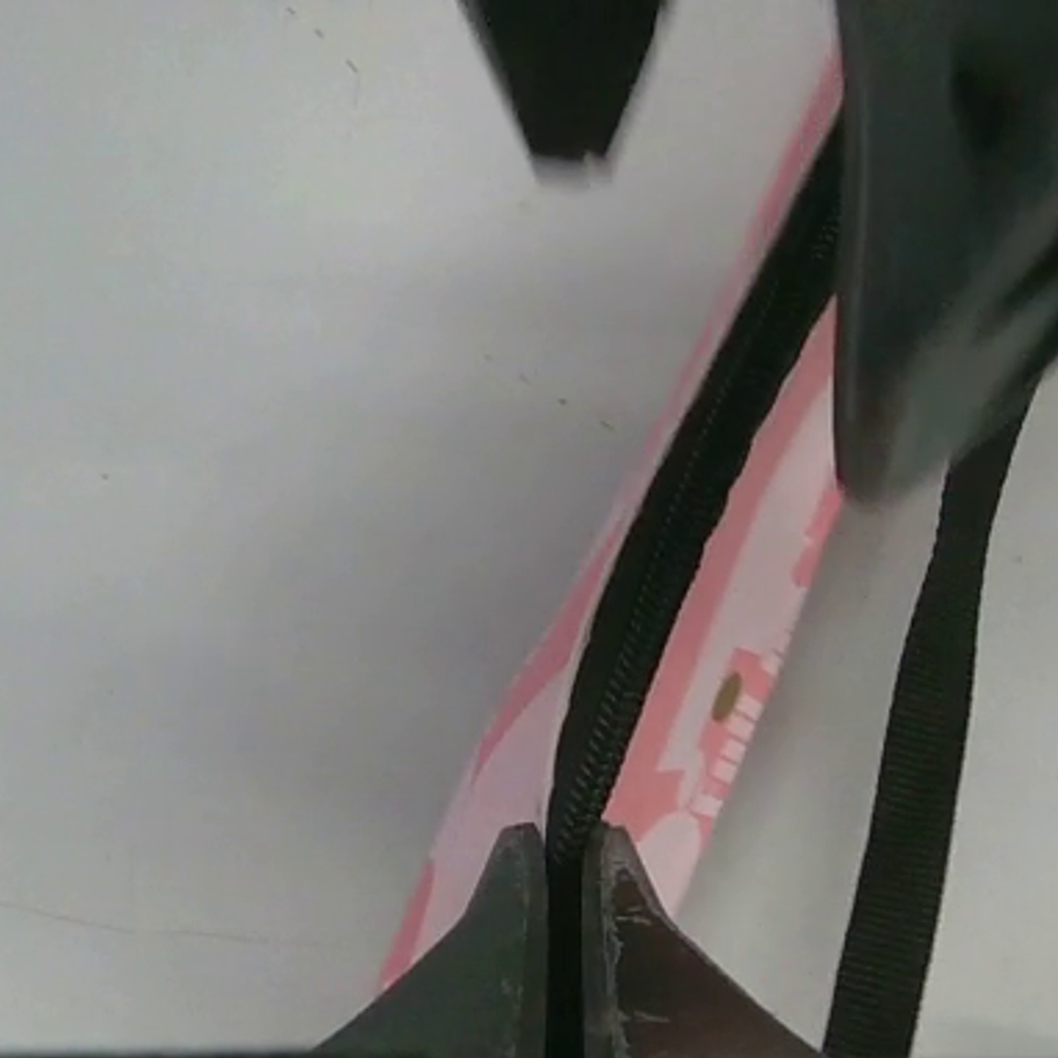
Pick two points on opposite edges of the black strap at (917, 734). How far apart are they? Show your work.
True size ≈ 1.9 cm
Endpoints: (888, 729), (964, 744)
Size in the image = √((964 − 888)² + (744 − 729)²) = 77 px
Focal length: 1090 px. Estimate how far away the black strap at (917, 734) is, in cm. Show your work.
Distance from the camera = focal length × true size / size in the image = 1090 × 1.9 / 77 = 26.9 cm
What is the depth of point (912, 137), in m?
0.081
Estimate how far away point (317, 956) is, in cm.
33.4
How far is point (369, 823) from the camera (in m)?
0.331
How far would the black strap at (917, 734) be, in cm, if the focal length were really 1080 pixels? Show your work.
Distance from the camera = focal length × true size / size in the image = 1080 × 1.9 / 77 = 26.6 cm
